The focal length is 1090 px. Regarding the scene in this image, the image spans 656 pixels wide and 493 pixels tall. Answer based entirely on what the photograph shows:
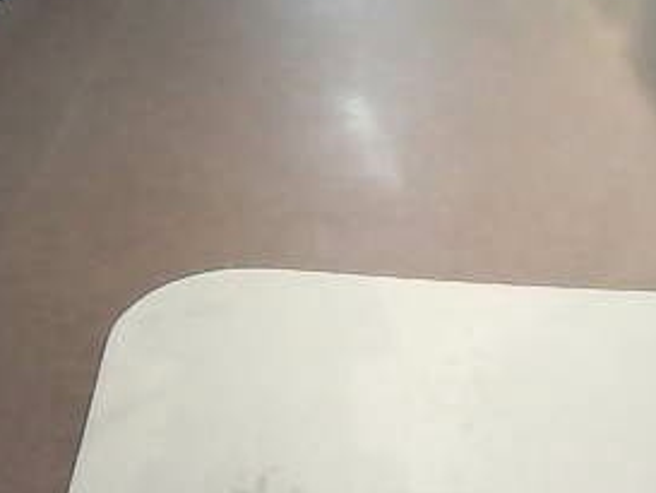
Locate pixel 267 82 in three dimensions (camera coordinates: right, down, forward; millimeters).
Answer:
(-114, -310, 2056)

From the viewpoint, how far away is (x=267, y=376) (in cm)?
38.3

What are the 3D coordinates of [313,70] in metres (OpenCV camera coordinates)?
(-0.028, -0.340, 2.094)

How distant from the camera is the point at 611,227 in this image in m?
1.660

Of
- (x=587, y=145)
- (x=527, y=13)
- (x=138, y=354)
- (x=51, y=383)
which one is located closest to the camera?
(x=138, y=354)

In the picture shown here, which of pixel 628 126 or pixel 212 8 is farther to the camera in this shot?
pixel 212 8

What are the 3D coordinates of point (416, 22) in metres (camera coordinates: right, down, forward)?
(0.189, -0.475, 2.282)

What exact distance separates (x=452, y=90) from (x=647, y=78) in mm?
392

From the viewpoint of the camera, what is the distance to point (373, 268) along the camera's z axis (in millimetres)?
1570

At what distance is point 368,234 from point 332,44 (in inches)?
26.97

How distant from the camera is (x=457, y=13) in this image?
2333 millimetres

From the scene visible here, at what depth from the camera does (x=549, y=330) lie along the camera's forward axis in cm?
40.3

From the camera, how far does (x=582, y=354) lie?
39.2cm

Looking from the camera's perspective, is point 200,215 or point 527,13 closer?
point 200,215

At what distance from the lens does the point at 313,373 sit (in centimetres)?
38.4

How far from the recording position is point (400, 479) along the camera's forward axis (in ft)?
1.135

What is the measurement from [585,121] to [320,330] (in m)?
1.617

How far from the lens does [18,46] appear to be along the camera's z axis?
2.191 metres

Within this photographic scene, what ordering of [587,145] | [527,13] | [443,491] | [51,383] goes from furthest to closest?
1. [527,13]
2. [587,145]
3. [51,383]
4. [443,491]

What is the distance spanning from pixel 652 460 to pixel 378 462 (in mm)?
88

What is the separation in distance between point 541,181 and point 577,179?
0.062 meters

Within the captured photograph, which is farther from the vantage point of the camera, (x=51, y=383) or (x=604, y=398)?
(x=51, y=383)

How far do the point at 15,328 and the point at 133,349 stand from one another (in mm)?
1140
